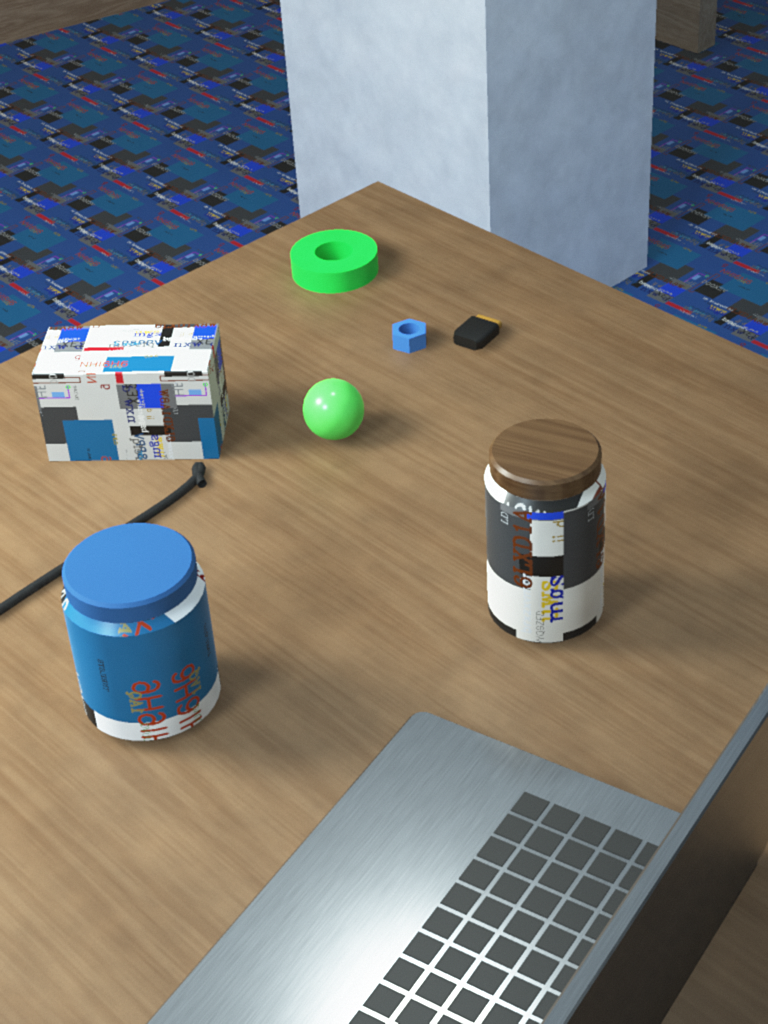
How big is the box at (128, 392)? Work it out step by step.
True size ≈ 13.7 cm
Edges: (36, 394), (226, 390)
Size in pixels = √((226 - 36)² + (394 - 390)²) = 190 px
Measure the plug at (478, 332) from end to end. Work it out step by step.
True size ≈ 2.9 cm
Edges: (459, 326), (494, 337)
Size in pixels = √((494 - 459)² + (337 - 326)²) = 37 px
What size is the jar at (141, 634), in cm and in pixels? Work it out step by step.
True size ≈ 12.9 cm
Edges: (120, 525), (162, 738)
Size in pixels = √((162 - 120)² + (738 - 525)²) = 217 px
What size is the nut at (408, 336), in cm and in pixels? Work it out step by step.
True size ≈ 2.5 cm
Edges: (392, 336), (425, 336)
Size in pixels = 425 - 392 = 33 px
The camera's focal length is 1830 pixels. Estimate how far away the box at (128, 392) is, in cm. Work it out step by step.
Depth = focal length · true size / size in pixels = 1830 · 13.7 / 190 = 132.0 cm
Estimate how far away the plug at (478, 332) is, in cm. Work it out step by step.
Depth = focal length · true size / size in pixels = 1830 · 2.9 / 37 = 143.4 cm
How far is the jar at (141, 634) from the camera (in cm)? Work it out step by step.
Depth = focal length · true size / size in pixels = 1830 · 12.9 / 217 = 108.8 cm
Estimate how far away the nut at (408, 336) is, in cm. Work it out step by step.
Depth = focal length · true size / size in pixels = 1830 · 2.5 / 33 = 138.6 cm
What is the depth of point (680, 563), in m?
1.200
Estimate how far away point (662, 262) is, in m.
2.897
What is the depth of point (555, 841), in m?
0.999
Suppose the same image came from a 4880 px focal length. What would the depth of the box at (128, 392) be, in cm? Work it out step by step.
Depth = focal length · true size / size in pixels = 4880 · 13.7 / 190 = 351.9 cm
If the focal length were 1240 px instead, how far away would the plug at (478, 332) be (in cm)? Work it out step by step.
Depth = focal length · true size / size in pixels = 1240 · 2.9 / 37 = 97.2 cm
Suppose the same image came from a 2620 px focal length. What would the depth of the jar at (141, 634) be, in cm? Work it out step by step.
Depth = focal length · true size / size in pixels = 2620 · 12.9 / 217 = 155.8 cm
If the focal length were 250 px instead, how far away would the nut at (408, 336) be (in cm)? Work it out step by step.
Depth = focal length · true size / size in pixels = 250 · 2.5 / 33 = 18.9 cm
